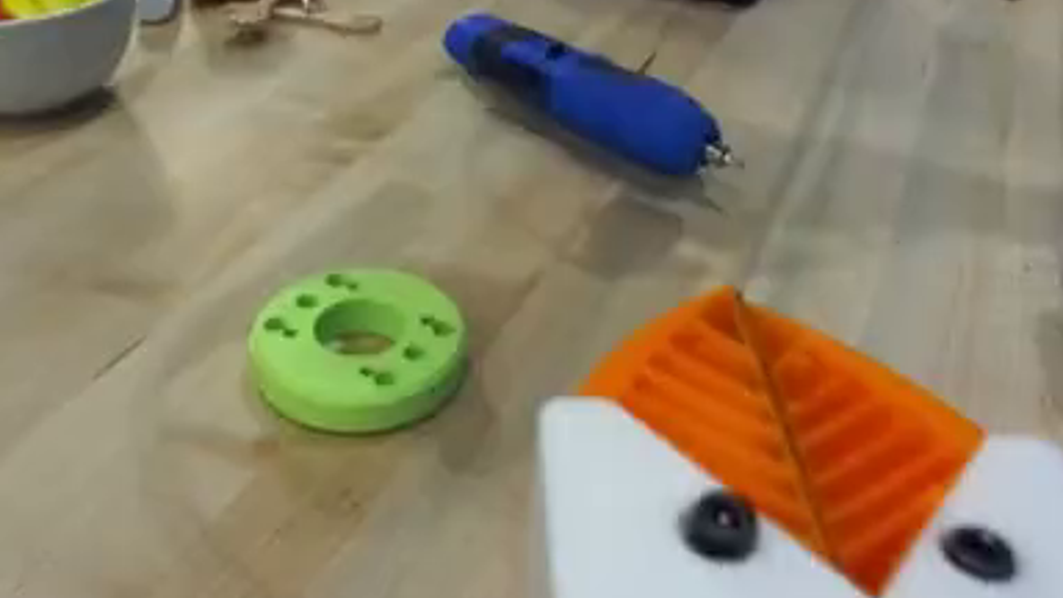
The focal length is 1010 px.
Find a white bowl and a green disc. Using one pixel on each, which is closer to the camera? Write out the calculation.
White bowl: at (6, 67), depth ~ 54.4 cm
Green disc: at (355, 339), depth ~ 43.5 cm
Compare the depths: 43.5 < 54.4
Closer to the camera: green disc
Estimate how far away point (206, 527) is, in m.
0.35
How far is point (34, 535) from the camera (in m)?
0.35
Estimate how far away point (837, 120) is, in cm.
62.9
